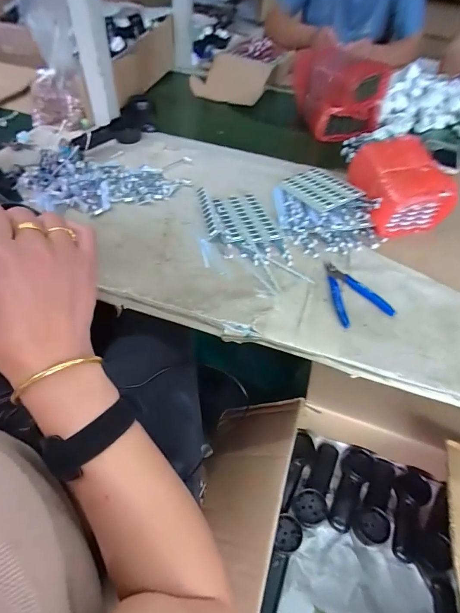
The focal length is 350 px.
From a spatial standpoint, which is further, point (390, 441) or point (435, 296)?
point (390, 441)

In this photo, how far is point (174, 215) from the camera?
59.9 cm

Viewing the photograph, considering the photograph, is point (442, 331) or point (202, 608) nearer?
point (202, 608)

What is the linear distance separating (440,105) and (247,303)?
863 mm

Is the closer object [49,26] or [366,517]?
[366,517]

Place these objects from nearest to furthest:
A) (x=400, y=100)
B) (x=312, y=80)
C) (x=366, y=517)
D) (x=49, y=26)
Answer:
(x=366, y=517) < (x=49, y=26) < (x=312, y=80) < (x=400, y=100)

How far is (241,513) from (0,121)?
2.910ft

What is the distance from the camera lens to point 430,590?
1.888 ft

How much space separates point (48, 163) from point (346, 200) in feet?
1.762

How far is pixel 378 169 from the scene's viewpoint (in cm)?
56.1

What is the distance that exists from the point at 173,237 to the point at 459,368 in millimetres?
444

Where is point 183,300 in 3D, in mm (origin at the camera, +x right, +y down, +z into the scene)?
(-63, -8, 475)

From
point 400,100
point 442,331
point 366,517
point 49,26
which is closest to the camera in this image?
point 442,331

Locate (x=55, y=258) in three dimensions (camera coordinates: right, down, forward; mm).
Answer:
(-129, -35, 258)

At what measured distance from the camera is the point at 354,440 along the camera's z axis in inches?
26.40

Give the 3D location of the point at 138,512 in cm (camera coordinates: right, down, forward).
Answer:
(-6.2, 14.1, 23.6)

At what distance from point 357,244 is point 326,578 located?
551 millimetres

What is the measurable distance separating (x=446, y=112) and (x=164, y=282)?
0.918 m

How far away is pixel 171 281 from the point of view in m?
0.496

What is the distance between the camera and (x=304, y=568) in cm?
56.3

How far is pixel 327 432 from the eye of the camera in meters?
0.676

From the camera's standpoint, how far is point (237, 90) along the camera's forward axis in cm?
94.6

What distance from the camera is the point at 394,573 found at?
0.576 meters
